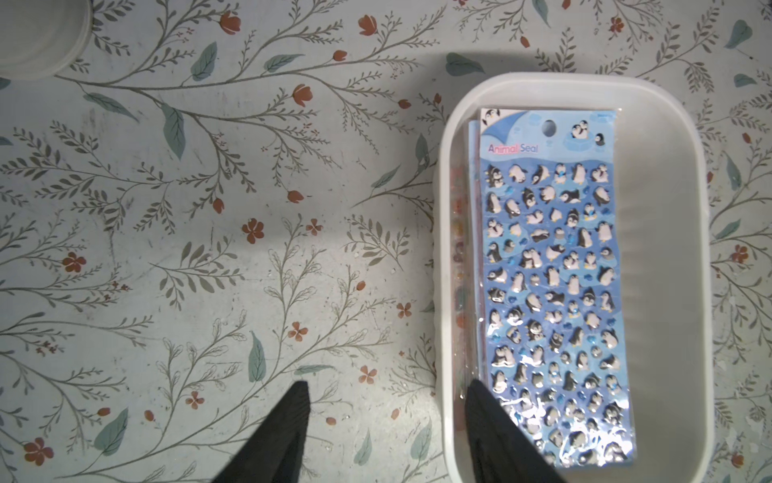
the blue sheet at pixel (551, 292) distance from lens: 17 centimetres
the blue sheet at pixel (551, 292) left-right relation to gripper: right
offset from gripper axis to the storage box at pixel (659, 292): right: 18 centimetres, down: 2 centimetres
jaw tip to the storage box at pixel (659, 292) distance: 20 centimetres
